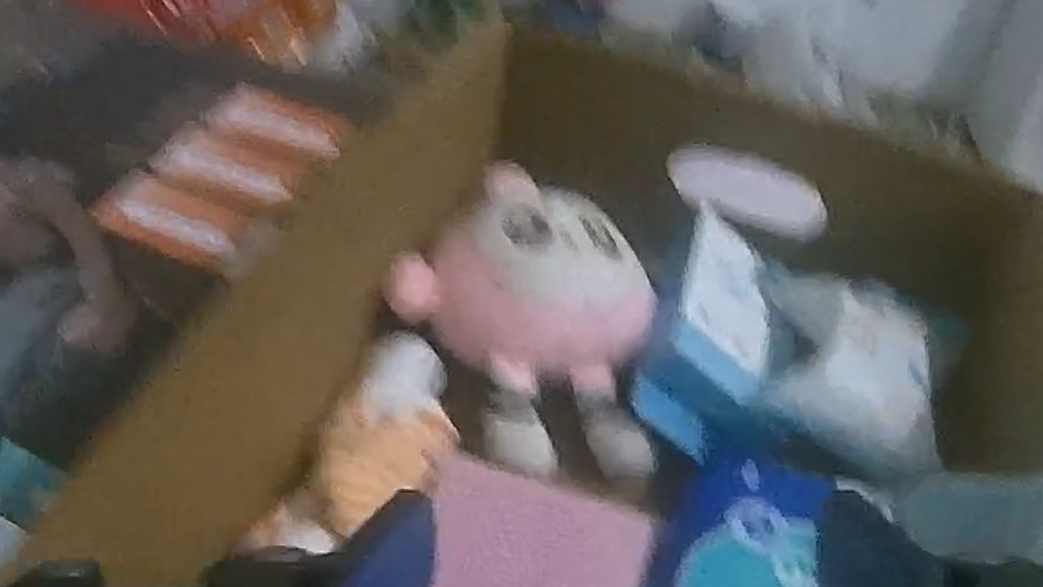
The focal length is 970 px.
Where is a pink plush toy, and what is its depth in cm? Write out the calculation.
Location: (534, 292)
Opposite edges: (469, 213), (642, 476)
Size in the image = sqrt((642 - 469)**2 + (476 - 213)**2) = 315 px
Actual size ~ 12.7 cm
Depth = focal length * actual size / size in the image = 970 * 12.7 / 315 = 39.1 cm
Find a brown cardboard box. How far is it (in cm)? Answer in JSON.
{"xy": [217, 432], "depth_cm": 26.8}
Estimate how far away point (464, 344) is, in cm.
38.1
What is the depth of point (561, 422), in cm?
40.8
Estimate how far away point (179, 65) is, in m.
0.664
